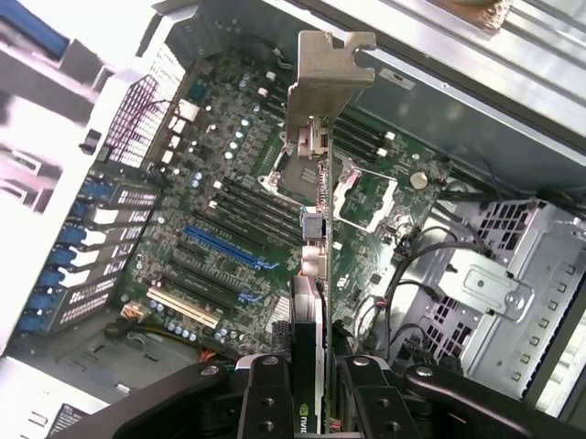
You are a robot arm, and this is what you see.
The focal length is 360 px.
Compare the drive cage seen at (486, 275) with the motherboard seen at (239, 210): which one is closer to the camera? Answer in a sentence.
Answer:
Comparing how far the drive cage seen at (486, 275) and the motherboard seen at (239, 210) are from the camera, the nearer is the drive cage.
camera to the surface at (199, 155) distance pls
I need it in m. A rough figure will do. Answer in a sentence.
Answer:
From where the picture was taken, the surface at (199, 155) is about 0.40 m away.
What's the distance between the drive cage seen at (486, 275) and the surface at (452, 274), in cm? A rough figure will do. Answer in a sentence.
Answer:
The Euclidean distance from the drive cage seen at (486, 275) to the surface at (452, 274) measures 3 cm.
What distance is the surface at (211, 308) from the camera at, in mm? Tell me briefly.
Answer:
The surface at (211, 308) is at a depth of 414 mm.
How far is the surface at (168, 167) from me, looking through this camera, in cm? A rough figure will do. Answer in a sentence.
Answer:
Measured from the camera, the surface at (168, 167) is 41 cm away.
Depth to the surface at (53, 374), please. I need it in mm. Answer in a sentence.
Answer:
Measured from the camera, the surface at (53, 374) is 274 mm away.
